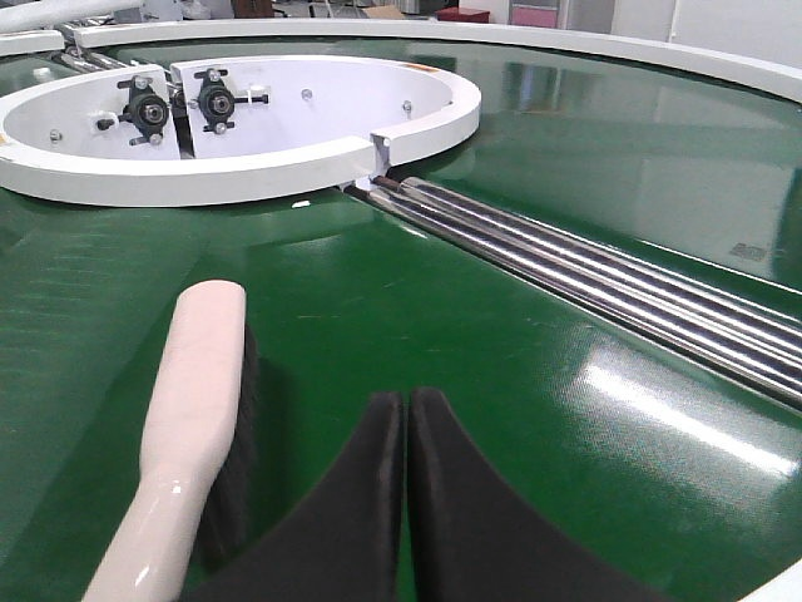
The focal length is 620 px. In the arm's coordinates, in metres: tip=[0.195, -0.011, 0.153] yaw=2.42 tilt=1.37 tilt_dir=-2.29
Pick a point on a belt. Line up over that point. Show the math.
Belt: pixel (526, 378)
Where the gripper would land: below the picture
Gap right in the picture ≈ 0.077 m
Gap up in the picture ≈ 0.196 m
Picture right, in the arm's axes = (cos(yaw), sin(yaw)) = (cos(2.42), sin(2.42)) = (-0.751, 0.661)
Picture up, in the arm's axes = (-sin(yaw), cos(yaw)) = (-0.661, -0.751)
Move = gap right * picture right + gap up * picture up = 0.077 * (-0.751, 0.661) + 0.196 * (-0.661, -0.751) = (-0.187, -0.096) m
New position = tip + move = (0.195, -0.011) + (-0.187, -0.096) = (0.008, -0.107) m
Distance to move = sqrt((-0.187)^2 + (-0.096)^2) = 0.210 m
Lined up already (within 0.02 m)? 0.210 >= 0.02, so no
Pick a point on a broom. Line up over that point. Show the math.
Broom: pixel (194, 401)
Where the gripper would land: below the picture
Gap right in the picture ≈ -0.087 m
Gap up in the picture ≈ 0.113 m
Picture right, in the arm's axes = (cos(yaw), sin(yaw)) = (cos(2.42), sin(2.42)) = (-0.751, 0.661)
Picture up, in the arm's axes = (-sin(yaw), cos(yaw)) = (-0.661, -0.751)
Move = gap right * picture right + gap up * picture up = -0.087 * (-0.751, 0.661) + 0.113 * (-0.661, -0.751) = (-0.009, -0.142) m
New position = tip + move = (0.195, -0.011) + (-0.009, -0.142) = (0.186, -0.153) m
Distance to move = sqrt((-0.009)^2 + (-0.142)^2) = 0.142 m
Lined up already (within 0.02 m)? 0.142 >= 0.02, so no
